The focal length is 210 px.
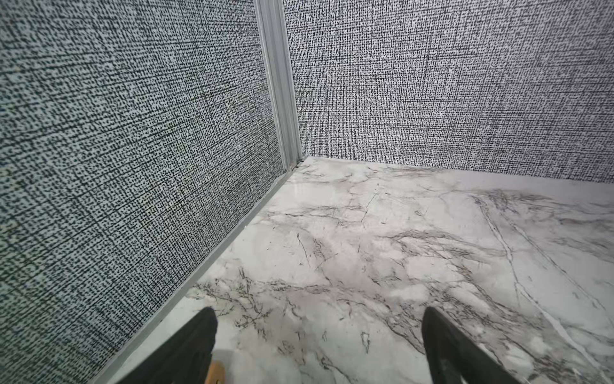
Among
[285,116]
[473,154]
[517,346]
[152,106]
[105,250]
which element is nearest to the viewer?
[517,346]

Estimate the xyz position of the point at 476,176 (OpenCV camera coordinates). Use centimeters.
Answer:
(29.4, -3.3, 38.7)

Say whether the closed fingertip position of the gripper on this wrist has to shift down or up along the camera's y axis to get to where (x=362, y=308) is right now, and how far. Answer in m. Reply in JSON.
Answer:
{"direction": "down", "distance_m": 0.055}

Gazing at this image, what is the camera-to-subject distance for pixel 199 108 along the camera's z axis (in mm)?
332

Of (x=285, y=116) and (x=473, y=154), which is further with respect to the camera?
(x=285, y=116)

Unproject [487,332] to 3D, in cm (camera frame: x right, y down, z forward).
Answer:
(15.3, 11.3, 18.9)

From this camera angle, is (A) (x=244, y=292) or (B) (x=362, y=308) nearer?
(B) (x=362, y=308)

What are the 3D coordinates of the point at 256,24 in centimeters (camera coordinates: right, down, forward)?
(-11.2, -31.2, 41.7)

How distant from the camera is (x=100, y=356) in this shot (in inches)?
9.41

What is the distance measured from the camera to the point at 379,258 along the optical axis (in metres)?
0.261

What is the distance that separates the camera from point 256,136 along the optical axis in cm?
45.2

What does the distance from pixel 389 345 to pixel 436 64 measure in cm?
42.3

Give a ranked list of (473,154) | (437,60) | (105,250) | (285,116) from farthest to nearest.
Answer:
(285,116) > (473,154) > (437,60) > (105,250)

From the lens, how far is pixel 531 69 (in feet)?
1.126

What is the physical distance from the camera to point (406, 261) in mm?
254

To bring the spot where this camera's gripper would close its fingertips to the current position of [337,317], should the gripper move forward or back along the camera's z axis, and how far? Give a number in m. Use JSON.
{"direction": "forward", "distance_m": 0.114}

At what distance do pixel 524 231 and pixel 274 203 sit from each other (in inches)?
14.01

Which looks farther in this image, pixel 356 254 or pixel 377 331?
pixel 356 254

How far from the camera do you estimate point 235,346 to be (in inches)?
7.73

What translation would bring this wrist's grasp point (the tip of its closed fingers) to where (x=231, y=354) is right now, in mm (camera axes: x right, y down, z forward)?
(-74, 82, 96)

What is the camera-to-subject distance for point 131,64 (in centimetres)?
24.9

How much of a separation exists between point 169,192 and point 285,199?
17.4 centimetres

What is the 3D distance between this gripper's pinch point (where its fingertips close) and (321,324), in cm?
12.9

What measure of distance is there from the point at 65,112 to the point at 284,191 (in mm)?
277

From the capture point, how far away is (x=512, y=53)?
0.343m

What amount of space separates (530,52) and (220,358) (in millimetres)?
565
